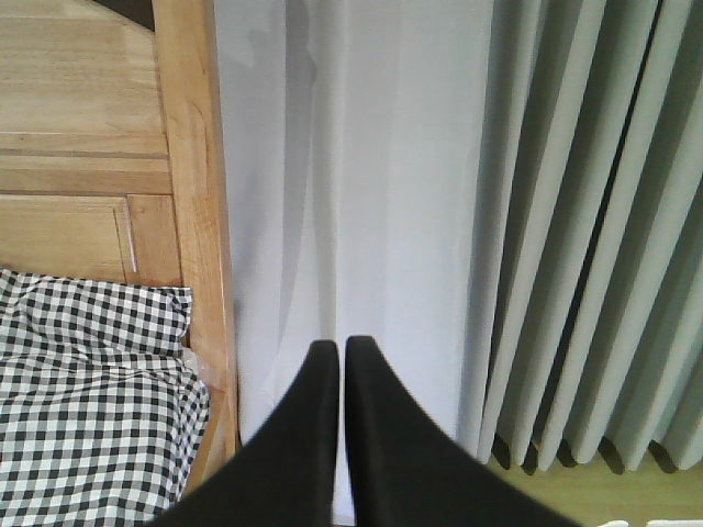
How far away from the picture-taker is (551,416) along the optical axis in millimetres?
1178

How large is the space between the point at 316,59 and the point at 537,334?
0.714 m

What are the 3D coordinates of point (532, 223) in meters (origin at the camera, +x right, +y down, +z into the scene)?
(0.346, -0.030, 0.986)

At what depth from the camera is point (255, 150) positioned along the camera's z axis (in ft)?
2.841

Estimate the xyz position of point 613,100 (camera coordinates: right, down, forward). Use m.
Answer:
(0.446, -0.229, 0.897)

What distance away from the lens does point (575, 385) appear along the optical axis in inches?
45.22

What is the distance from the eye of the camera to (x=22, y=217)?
774mm

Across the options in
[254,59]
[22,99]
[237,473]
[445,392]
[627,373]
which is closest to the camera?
[237,473]

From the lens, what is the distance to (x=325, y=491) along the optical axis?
6.6 centimetres

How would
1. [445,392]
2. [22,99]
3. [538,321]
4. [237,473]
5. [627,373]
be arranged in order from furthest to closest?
[627,373], [538,321], [445,392], [22,99], [237,473]

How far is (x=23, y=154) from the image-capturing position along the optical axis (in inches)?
28.98

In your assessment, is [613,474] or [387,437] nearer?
[387,437]

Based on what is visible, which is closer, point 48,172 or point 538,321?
point 48,172

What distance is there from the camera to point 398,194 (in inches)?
34.23

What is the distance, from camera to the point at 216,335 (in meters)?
0.849

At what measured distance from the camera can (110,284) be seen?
800mm

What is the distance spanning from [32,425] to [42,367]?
9.3cm

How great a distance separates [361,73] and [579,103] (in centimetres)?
38.7

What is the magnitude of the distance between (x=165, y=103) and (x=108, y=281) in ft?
0.945

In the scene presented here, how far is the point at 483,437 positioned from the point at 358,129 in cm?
78.2

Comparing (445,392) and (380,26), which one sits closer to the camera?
(380,26)

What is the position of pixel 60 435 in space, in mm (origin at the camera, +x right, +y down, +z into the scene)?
(-316, 221, 622)

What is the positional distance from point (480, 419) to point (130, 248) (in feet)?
2.653
